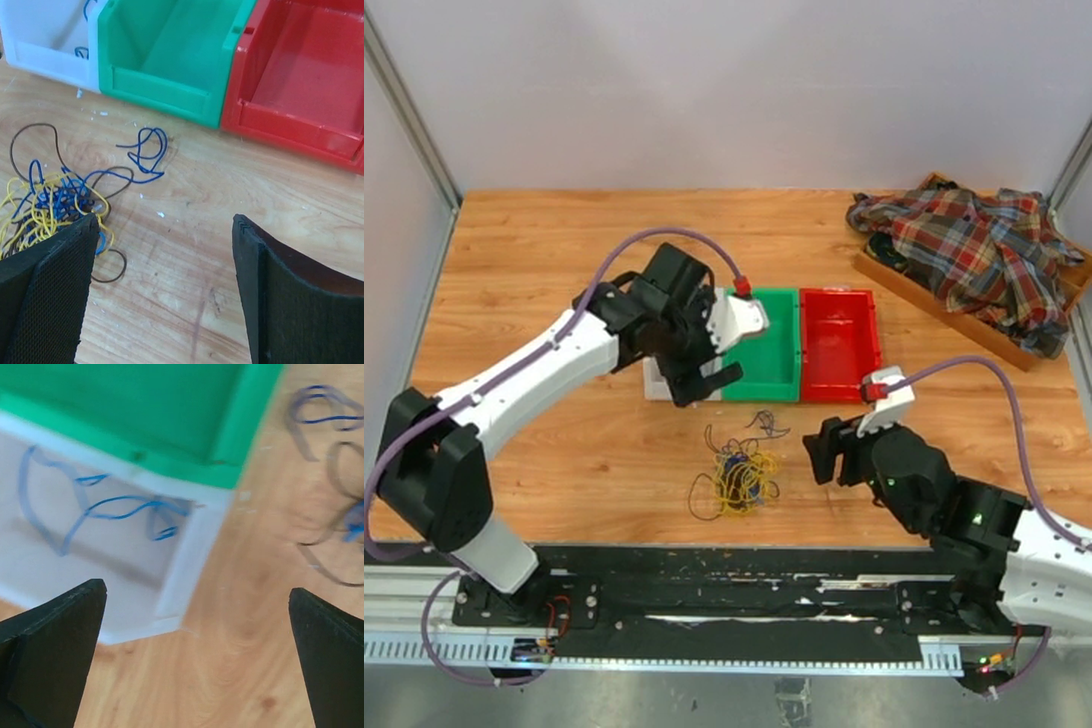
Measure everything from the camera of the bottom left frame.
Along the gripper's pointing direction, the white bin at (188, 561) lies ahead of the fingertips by 6 cm.
